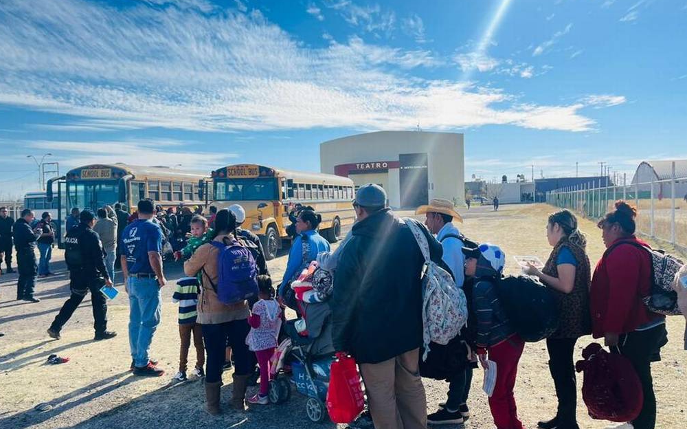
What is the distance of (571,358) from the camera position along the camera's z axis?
372cm

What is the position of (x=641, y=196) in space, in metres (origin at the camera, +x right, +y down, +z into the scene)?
(19.33, -1.17, 31.92)

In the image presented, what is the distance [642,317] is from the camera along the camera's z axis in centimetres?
342

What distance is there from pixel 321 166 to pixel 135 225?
2374 inches

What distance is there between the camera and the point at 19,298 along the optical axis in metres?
9.76

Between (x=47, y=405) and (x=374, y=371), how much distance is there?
348cm

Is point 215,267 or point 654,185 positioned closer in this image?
point 215,267

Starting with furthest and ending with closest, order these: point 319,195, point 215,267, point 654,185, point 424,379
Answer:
point 319,195, point 654,185, point 424,379, point 215,267

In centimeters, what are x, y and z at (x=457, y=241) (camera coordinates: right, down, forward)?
(94, 23, 401)

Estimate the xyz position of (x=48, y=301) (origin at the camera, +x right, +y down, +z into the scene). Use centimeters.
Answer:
(-604, 178, 965)

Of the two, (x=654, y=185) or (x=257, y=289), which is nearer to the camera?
(x=257, y=289)

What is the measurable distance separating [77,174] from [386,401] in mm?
14511

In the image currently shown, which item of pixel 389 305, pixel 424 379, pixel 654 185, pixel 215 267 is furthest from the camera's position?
pixel 654 185

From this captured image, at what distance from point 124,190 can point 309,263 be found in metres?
11.4

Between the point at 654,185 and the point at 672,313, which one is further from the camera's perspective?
the point at 654,185

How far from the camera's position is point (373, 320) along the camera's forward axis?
3.26 meters

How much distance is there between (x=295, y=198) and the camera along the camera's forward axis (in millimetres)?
15889

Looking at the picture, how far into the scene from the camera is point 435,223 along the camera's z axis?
14.3ft

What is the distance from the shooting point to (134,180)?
14.6 m

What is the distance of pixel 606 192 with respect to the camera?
80.7 feet

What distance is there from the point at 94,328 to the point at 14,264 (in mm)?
10970

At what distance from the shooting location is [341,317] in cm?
329

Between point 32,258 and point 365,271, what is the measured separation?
9.16 metres
